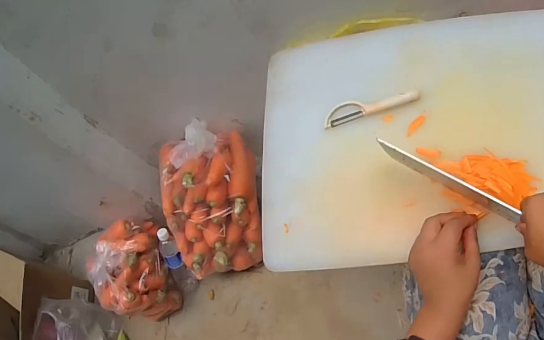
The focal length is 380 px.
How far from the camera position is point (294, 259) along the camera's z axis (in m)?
0.506

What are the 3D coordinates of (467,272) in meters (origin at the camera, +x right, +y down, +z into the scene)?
(0.204, 0.114, 0.357)

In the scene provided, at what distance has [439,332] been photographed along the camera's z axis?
0.355m

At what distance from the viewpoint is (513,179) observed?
15.07 inches

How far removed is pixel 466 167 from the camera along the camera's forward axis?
422 millimetres

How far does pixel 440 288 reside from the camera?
14.11 inches

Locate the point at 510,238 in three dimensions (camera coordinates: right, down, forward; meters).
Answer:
(0.281, 0.086, 0.383)

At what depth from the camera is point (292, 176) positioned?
53.8cm

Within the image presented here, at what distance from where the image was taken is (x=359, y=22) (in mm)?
737

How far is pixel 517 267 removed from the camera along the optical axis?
0.386 meters

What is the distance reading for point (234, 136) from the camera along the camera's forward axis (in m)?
0.954

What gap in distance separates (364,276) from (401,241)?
0.464 meters

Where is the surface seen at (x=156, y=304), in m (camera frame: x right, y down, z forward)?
(-0.338, 0.347, 0.953)
